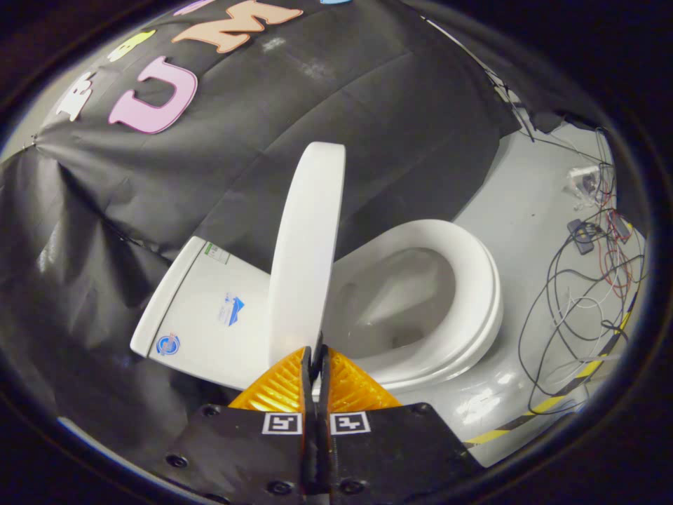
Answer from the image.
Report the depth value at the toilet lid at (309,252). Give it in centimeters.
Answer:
12.6
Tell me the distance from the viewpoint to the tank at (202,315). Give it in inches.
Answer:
15.1
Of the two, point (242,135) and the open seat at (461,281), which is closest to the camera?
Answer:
open seat at (461,281)
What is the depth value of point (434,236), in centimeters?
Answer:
34.3
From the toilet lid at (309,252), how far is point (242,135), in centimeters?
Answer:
61.9
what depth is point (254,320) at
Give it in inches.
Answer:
18.4
